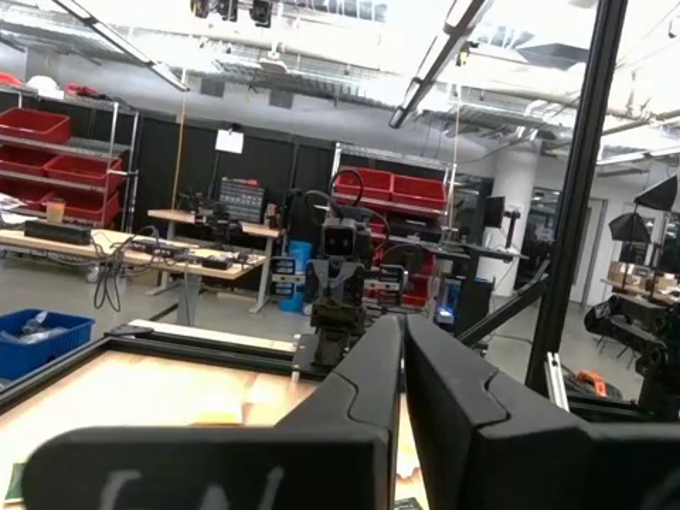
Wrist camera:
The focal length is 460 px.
Q1. Checking: how far is pixel column 405, row 480 from pixel column 488, row 55, in cm? Tell me briefly.
A1. I get 435 cm.

Q2. what is distance of pixel column 488, row 55 to the camera
(in cm) Tell me briefly.
A2. 412 cm.

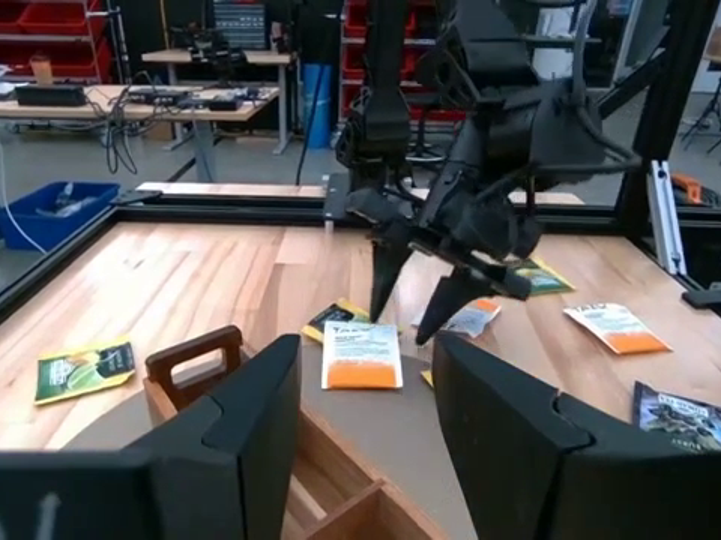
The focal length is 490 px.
Q3. Checking: how far is pixel column 123, row 345 from pixel column 547, row 398, in cm? Tell me briefly.
A3. I get 43 cm.

Q4. what is distance of pixel column 466, row 155 to the camera
(in cm) Tell me briefly.
A4. 41 cm.

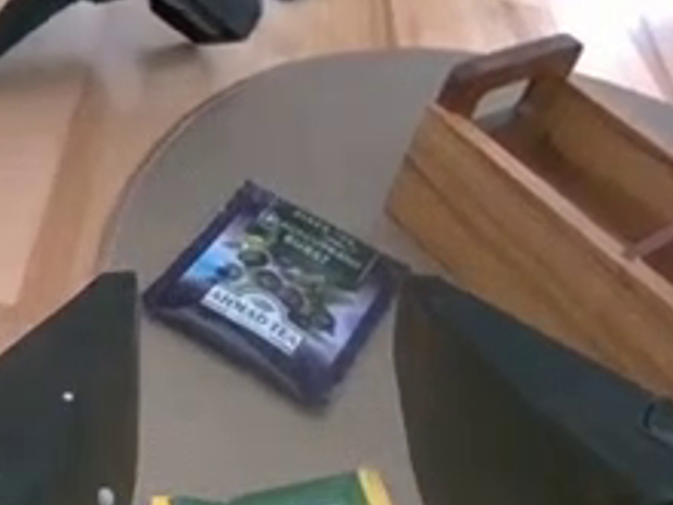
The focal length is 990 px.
Q5. Checking: how far is pixel column 243, row 209 from pixel column 16, row 102, in cm? Tell me briefly.
A5. I get 10 cm.

Q6. what is distance of pixel column 292, row 74 to the camera
(in cm) Tell me briefly.
A6. 43 cm.

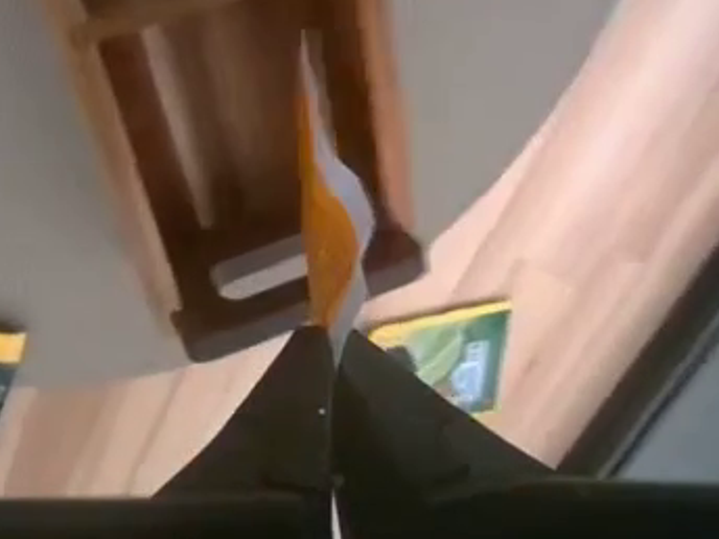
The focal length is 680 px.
Q7. Checking: how far is pixel column 201, row 377 from pixel column 550, row 74, in cm? Tell me briefly.
A7. I get 17 cm.

Q8. what is distance of pixel column 665, row 366 to the camera
(in cm) Tell me briefly.
A8. 36 cm.

